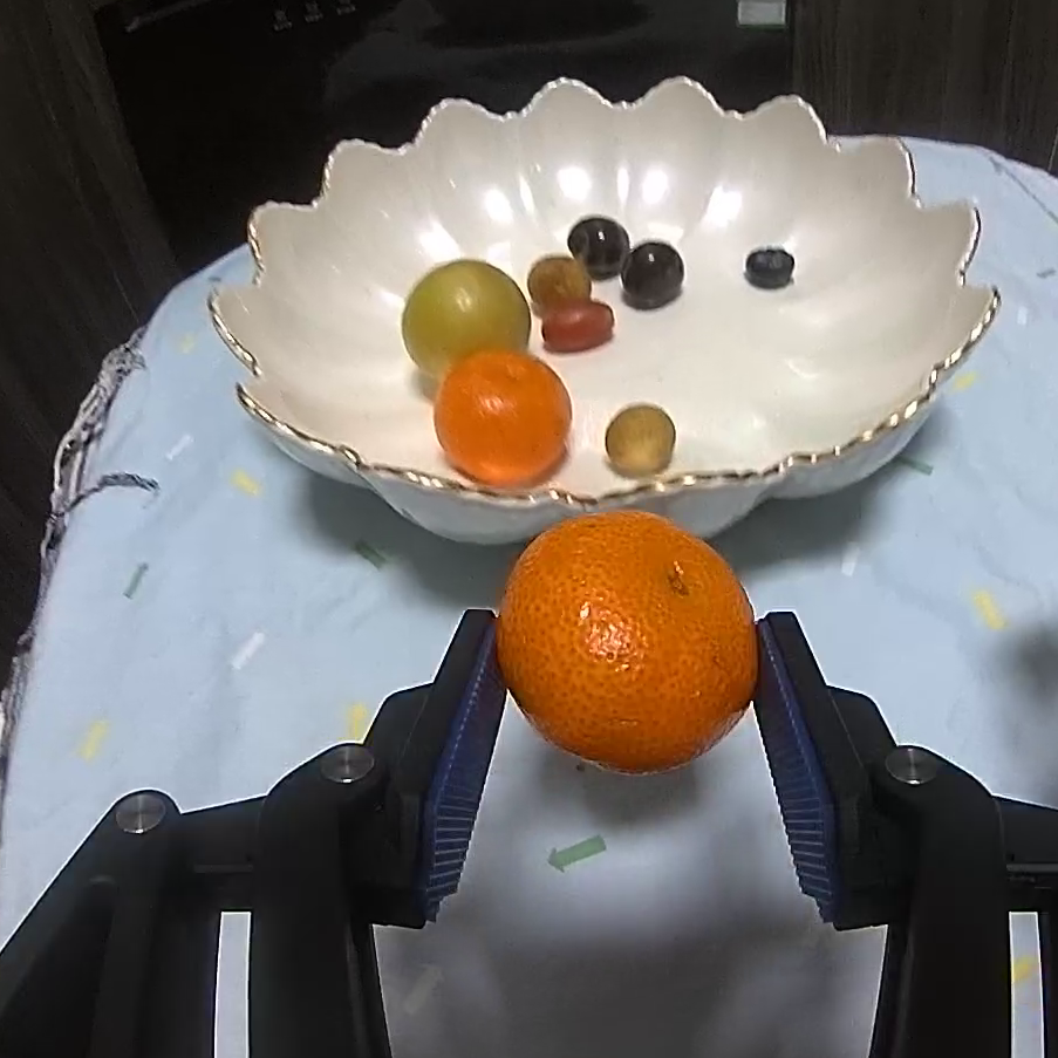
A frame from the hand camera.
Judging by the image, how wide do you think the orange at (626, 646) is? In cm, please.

Approximately 4.0 cm.

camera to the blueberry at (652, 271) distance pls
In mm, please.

Approximately 291 mm.

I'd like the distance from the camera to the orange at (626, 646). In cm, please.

Approximately 9.9 cm.

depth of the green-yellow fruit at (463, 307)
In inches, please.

Approximately 9.4 in.

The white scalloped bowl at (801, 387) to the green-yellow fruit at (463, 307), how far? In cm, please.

Approximately 12.6 cm.

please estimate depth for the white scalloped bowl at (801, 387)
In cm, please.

Approximately 26.0 cm.

